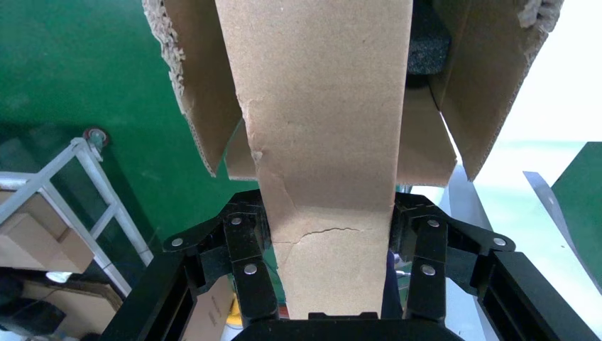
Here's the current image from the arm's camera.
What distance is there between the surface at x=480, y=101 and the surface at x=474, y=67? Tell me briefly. Straight line: 41mm.
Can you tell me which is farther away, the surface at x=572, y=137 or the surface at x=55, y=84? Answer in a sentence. The surface at x=55, y=84 is further away.
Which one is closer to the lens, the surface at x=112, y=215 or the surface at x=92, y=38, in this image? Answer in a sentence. The surface at x=92, y=38 is the nearer one.
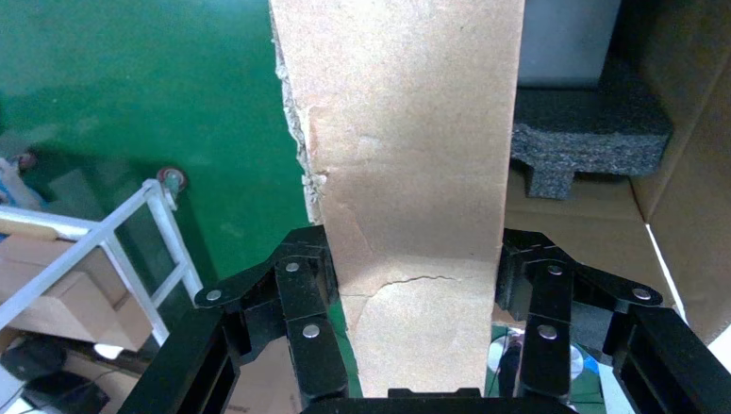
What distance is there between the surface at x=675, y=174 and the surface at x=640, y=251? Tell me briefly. Straight line: 75mm.
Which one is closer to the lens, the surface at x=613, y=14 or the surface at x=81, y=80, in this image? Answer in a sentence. The surface at x=613, y=14 is the nearer one.
